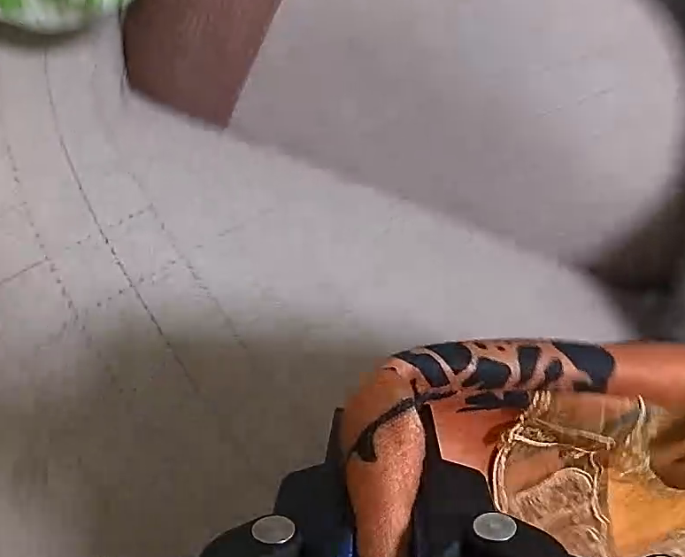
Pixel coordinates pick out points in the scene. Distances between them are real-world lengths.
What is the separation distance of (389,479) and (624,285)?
0.502 m

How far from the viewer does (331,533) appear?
8.1 cm

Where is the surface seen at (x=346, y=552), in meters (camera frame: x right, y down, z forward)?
(0.000, 0.043, 0.079)

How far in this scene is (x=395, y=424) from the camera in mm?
98

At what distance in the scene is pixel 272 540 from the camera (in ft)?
0.252

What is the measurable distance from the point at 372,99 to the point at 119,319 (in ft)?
0.751

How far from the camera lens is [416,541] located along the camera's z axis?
0.260 feet

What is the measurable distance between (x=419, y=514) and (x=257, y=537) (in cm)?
2.6

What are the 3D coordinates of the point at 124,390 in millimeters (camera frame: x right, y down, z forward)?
(-113, 58, 264)

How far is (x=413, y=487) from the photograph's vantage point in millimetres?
90

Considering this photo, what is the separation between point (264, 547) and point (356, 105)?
34.6cm

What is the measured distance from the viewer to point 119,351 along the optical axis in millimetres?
275

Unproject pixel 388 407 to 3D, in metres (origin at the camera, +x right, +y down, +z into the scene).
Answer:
(0.008, 0.024, 0.101)

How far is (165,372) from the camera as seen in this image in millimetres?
281

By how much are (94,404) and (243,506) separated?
0.297 feet

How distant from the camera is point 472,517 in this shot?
0.266 feet

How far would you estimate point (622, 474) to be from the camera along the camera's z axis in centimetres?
14.6
